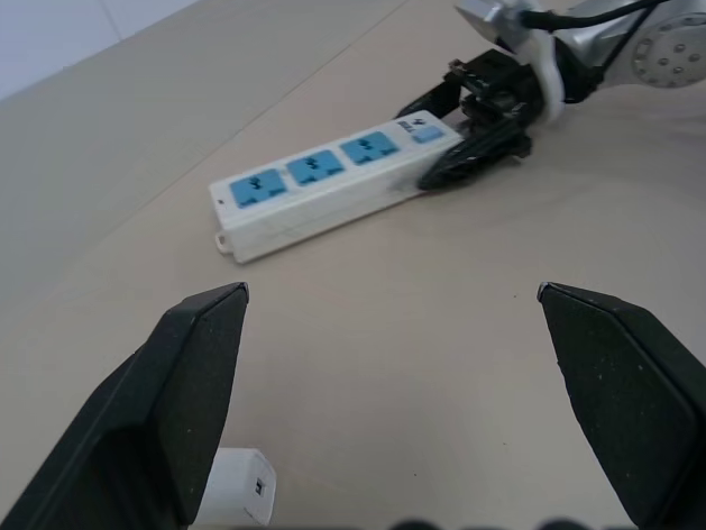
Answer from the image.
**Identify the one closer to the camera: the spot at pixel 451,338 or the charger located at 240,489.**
the charger located at 240,489

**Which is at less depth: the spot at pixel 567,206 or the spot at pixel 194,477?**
the spot at pixel 194,477

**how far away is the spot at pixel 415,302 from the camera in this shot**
~265 mm

